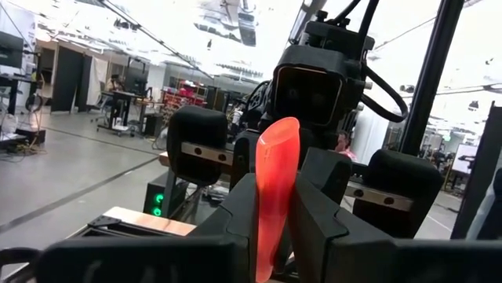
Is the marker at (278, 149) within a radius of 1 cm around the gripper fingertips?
Nope
